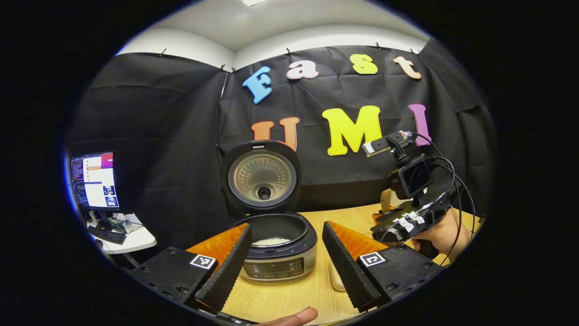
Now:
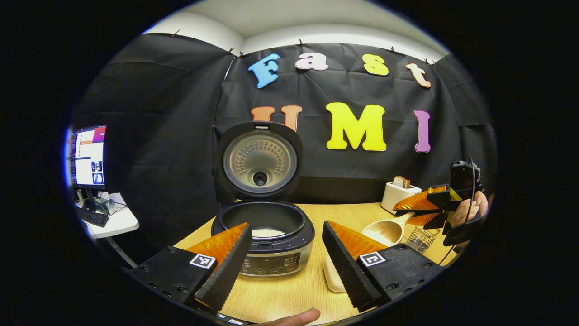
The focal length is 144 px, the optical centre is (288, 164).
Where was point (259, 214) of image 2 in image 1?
[266, 225]
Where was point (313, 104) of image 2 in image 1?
[309, 113]
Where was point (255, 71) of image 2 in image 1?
[249, 86]
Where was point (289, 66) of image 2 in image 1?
[281, 77]
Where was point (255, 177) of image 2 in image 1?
[259, 192]
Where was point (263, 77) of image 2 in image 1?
[258, 91]
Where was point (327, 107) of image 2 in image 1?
[323, 114]
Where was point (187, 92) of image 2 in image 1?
[187, 113]
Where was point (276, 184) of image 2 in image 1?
[280, 197]
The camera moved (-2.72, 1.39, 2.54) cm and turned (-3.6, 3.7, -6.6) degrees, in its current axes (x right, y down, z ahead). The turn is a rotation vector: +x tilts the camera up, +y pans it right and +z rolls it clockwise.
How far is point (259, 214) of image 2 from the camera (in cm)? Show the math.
In image 1: (266, 225)
Lens distortion: too large to triangulate
Depth ~ 37.6 cm
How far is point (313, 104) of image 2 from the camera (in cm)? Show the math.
In image 1: (309, 113)
Lens distortion: too large to triangulate
Depth ~ 71.4 cm
